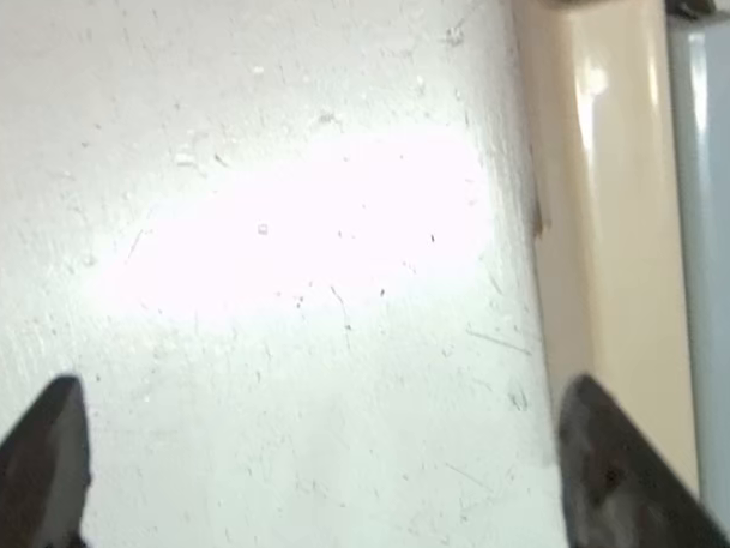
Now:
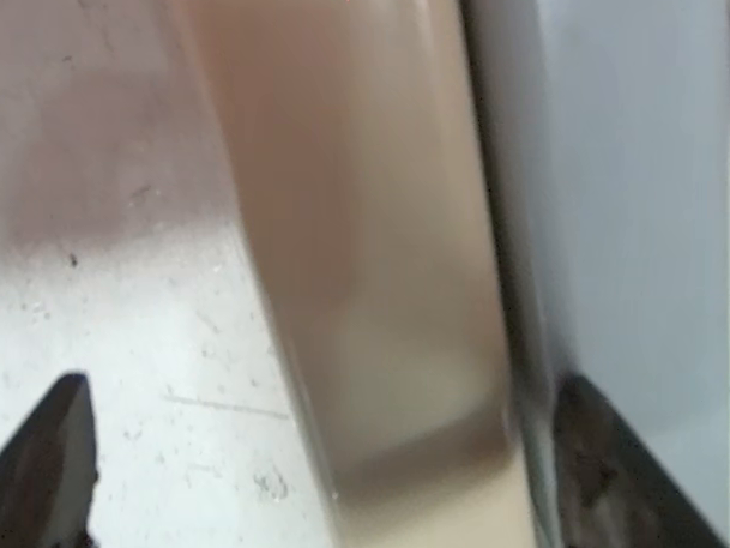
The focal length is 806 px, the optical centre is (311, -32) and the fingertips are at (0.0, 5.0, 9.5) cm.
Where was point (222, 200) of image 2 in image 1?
[513, 215]
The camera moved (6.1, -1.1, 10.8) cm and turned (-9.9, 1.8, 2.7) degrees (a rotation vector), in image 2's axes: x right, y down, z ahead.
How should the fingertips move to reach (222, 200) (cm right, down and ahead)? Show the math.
Match in image 1: (513, 215)
Lens distortion: small
Corrected for the turn = (513, 215) rotated by (9.9, -1.8, -2.7) degrees = (487, 59)
Disparity in x = 487 - 222 = 265 px
Pixels from centre = 487 - 311 = 176 px
Depth = (focal length * move right - pixels from centre * move ahead) / disparity = (806 * 6.1 - 176 * 10.8) / 265 = (4916.6 - 1900.8) / 265 = 3015.8 / 265 = 11.4 cm
Right of the camera ~ -1.3 cm
Down from the camera ~ 3.1 cm
Offset = (right, down, depth) - fingertips = (-1.3, 3.1, 11.4) - (0.0, 5.0, 9.5) = (-1.3, -1.9, 1.9) cm
Would the fingertips close on that exact spot? no
